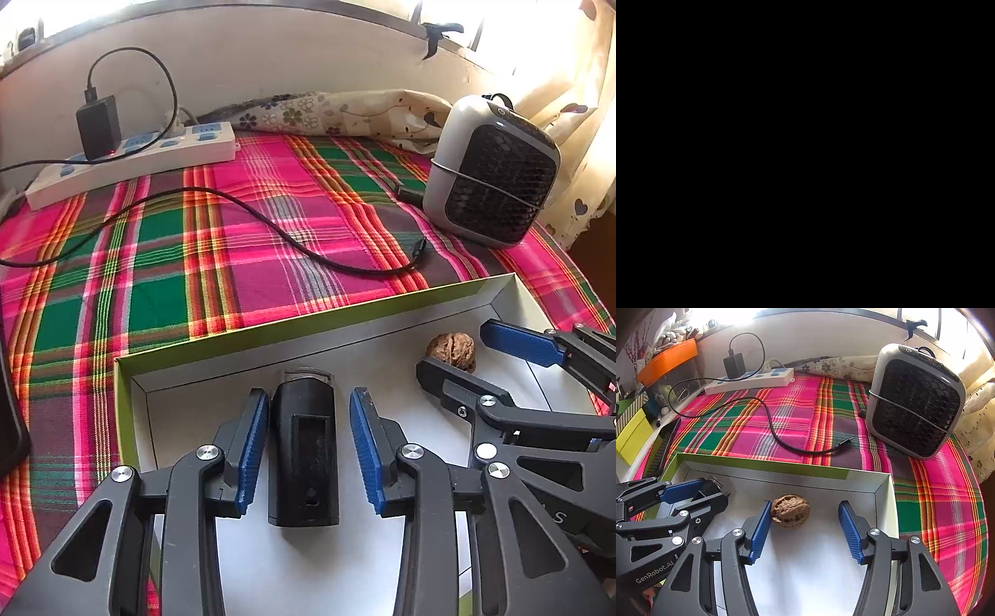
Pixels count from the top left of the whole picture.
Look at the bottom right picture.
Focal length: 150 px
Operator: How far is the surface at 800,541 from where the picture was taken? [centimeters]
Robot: 11.1 cm.
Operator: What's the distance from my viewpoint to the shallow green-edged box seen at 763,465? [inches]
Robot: 4.9 in.
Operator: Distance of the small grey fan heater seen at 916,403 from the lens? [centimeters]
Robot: 11.0 cm.
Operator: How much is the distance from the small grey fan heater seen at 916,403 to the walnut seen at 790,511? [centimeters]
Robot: 16.3 cm.
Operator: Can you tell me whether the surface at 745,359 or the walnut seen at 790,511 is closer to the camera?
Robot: The walnut seen at 790,511.
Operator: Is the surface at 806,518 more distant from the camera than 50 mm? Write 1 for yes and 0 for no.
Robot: 1
